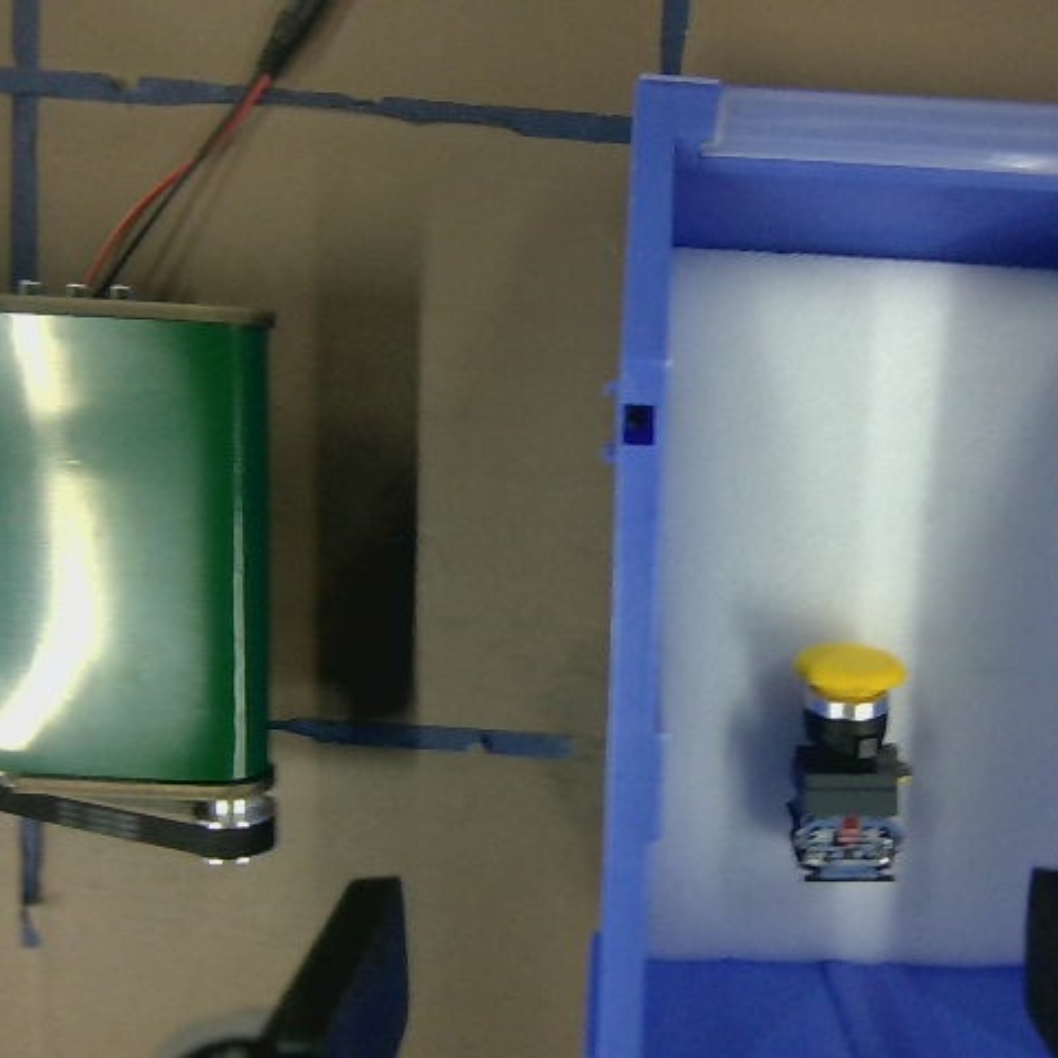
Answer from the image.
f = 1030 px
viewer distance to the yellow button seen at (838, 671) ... 36.0 cm.
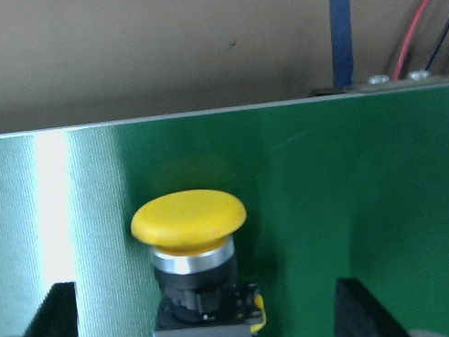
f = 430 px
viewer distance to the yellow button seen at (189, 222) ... 14.5 cm.
